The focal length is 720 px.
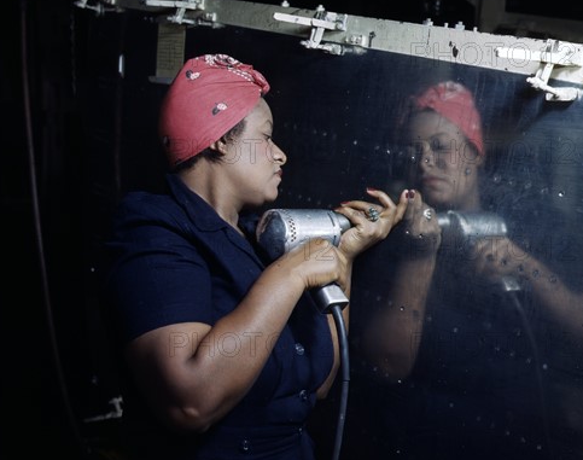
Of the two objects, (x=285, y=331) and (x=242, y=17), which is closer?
(x=285, y=331)

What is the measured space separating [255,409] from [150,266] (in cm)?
39

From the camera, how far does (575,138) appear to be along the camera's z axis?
129 cm

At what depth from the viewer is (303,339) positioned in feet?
5.47

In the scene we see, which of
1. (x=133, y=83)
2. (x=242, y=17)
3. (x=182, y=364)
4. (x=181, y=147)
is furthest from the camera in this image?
(x=133, y=83)

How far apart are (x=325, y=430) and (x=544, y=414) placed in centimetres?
70

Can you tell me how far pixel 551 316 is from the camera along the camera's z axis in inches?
53.9

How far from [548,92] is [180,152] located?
2.52ft

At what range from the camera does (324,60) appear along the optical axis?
1.74 m

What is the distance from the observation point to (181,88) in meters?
1.56

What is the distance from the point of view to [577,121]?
1288 mm

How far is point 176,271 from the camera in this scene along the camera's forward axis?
1399 millimetres

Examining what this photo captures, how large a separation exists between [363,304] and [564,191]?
605mm

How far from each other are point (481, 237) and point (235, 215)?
0.55m

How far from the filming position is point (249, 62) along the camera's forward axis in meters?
1.95

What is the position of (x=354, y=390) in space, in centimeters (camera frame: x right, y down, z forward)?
(16, 41, 183)

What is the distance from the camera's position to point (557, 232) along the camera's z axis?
134 cm

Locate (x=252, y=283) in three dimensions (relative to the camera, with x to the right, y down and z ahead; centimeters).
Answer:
(-8, 11, 154)

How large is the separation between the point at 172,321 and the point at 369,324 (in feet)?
1.92

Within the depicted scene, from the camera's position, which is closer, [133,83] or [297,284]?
[297,284]

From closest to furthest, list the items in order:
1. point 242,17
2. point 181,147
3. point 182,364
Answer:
point 182,364 < point 181,147 < point 242,17

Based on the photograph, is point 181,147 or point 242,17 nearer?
point 181,147

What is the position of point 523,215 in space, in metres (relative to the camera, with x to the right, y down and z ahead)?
(0.45, -0.03, 1.39)
